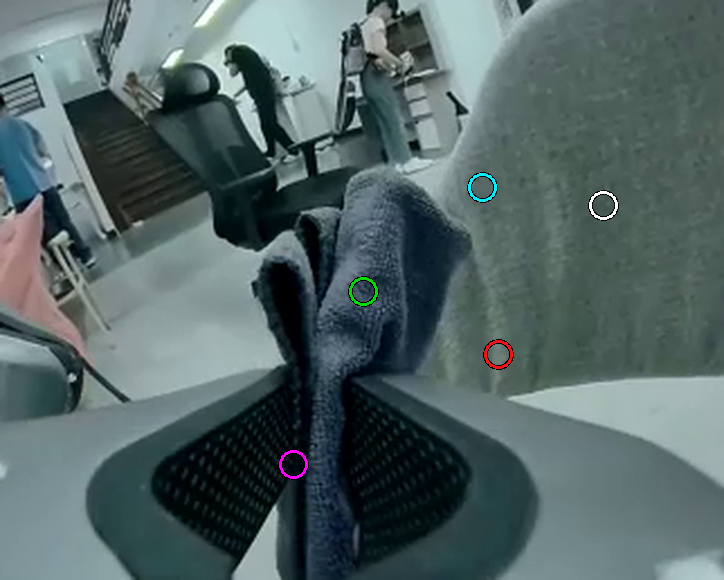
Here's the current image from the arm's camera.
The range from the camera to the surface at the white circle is 18 cm.
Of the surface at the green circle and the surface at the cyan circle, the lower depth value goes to the surface at the green circle.
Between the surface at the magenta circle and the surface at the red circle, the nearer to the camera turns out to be the surface at the magenta circle.
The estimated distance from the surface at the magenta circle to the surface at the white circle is 21 cm.
